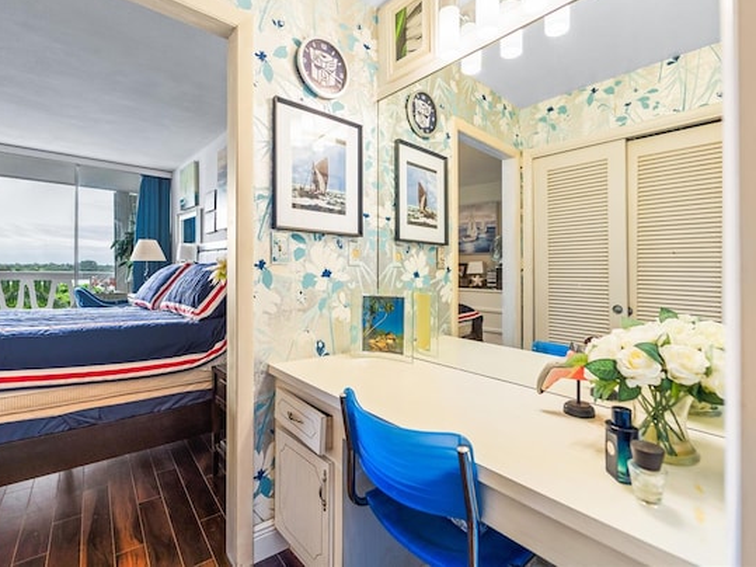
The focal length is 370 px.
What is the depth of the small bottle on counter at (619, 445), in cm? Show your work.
Opposite edges: (622, 406), (620, 483)
Real size ~ 14.7 cm
Size in pixels = sqrt((622 - 620)**2 + (483 - 406)**2) = 77 px
Distance = focal length * real size / size in pixels = 370 * 14.7 / 77 = 70.6 cm
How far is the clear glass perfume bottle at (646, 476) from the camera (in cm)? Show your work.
Opposite edges: (647, 440), (647, 504)
Real size ~ 10.7 cm
Size in pixels = 504 - 440 = 64 px
Distance = focal length * real size / size in pixels = 370 * 10.7 / 64 = 61.9 cm
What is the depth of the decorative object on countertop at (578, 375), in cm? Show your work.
Opposite edges: (572, 343), (572, 417)
Real size ~ 19.9 cm
Size in pixels = 417 - 343 = 74 px
Distance = focal length * real size / size in pixels = 370 * 19.9 / 74 = 99.5 cm
